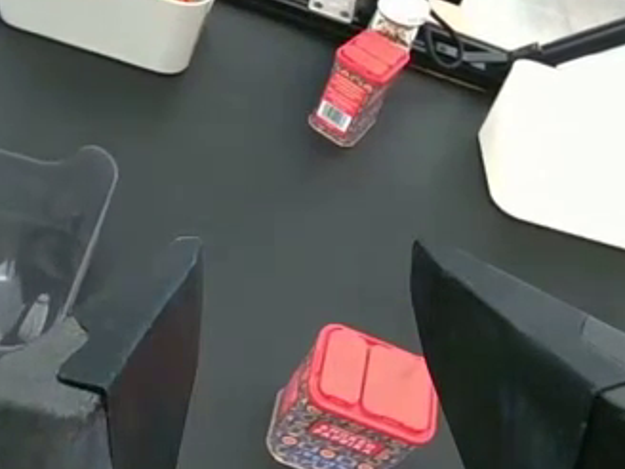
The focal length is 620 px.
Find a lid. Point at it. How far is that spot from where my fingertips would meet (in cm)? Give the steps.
Where the fingertips would meet: at (306, 276), depth ~ 11.0 cm
Lid: at (368, 384), depth ~ 30.6 cm
Ahead = object depth - fingertip depth = 30.6 - 11.0 = 19.6 cm
Right of the fingertips ~ 4.9 cm
Down from the fingertips ~ 8.8 cm
Straight-line distance = sqrt(ahead**2 + right**2 + down**2) = sqrt(19.6**2 + 4.9**2 + 8.8**2) = 22.0 cm
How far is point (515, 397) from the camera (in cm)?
7.2
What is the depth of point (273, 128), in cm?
55.1
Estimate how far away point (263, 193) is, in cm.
49.3
